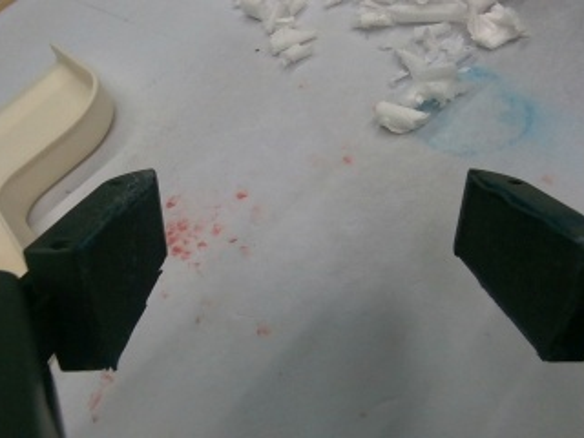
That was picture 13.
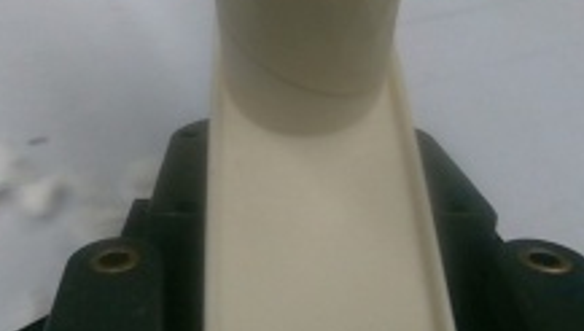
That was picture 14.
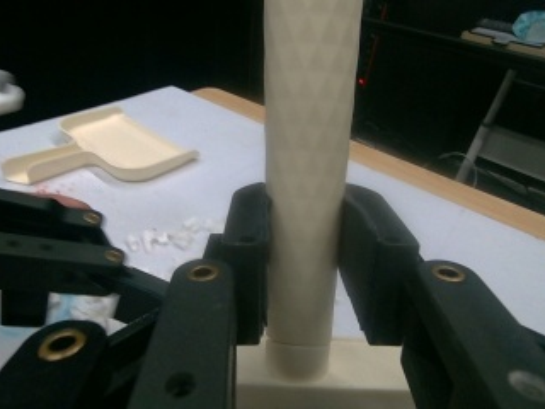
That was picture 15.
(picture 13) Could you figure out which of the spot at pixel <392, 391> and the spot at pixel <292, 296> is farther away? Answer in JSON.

{"estimate": "spot at pixel <292, 296>"}

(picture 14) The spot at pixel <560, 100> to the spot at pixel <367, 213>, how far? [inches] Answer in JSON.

{"estimate_in": 7.0}

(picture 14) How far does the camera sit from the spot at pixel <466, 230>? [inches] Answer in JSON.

{"estimate_in": 3.3}

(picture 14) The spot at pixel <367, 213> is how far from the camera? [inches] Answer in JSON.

{"estimate_in": 3.3}

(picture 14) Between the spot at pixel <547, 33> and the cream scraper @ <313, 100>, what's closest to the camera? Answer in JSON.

{"estimate": "cream scraper @ <313, 100>"}

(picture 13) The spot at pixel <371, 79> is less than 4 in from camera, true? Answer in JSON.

{"estimate": false}

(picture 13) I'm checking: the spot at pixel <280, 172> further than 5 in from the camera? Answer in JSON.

{"estimate": true}

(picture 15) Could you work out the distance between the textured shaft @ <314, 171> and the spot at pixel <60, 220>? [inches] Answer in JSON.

{"estimate_in": 4.2}

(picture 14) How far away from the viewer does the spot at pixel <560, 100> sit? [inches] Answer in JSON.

{"estimate_in": 9.1}

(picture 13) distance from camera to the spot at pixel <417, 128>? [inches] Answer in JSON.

{"estimate_in": 6.3}

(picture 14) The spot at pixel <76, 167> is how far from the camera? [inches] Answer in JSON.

{"estimate_in": 6.1}

